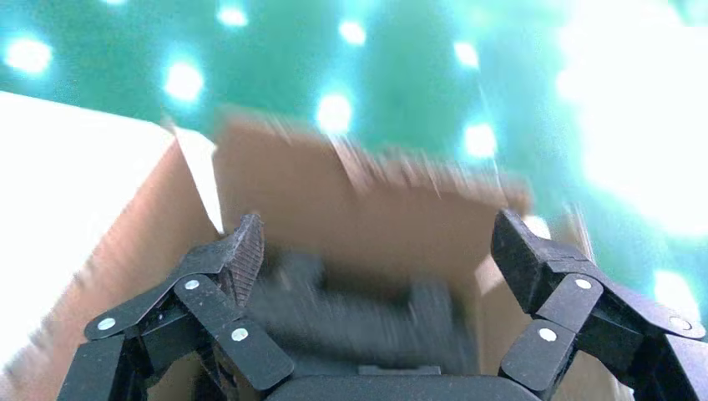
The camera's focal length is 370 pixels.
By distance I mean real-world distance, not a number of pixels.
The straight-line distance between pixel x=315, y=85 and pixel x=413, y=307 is 34.6 cm.
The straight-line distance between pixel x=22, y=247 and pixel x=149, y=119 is 19.3 cm.
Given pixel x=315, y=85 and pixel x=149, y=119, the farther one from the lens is pixel x=315, y=85.
